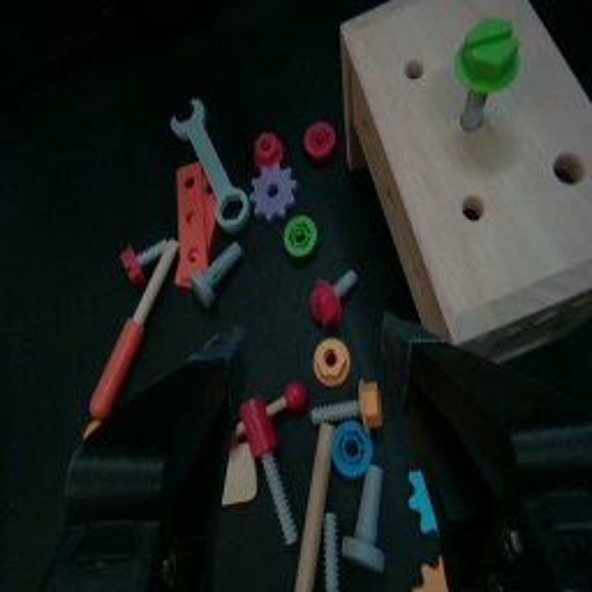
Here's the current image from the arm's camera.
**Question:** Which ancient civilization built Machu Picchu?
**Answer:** Machu Picchu was built by the Inca.

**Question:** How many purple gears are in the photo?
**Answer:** There is one purple gear.

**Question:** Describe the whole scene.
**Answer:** Colorful toy tools and hardware, including a wrench, bolts, nuts and gears, are scattered over a dark surface. A light wooden bench with holes stands at the upper right with a green bolt in its top. Two dark gripper fingers reach in from the bottom of the view.

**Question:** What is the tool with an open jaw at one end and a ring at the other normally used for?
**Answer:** It is a wrench, which is normally used to tighten or loosen nuts and bolts.

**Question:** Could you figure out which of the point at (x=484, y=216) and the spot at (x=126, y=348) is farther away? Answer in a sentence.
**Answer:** I'd go with the spot at (x=126, y=348).

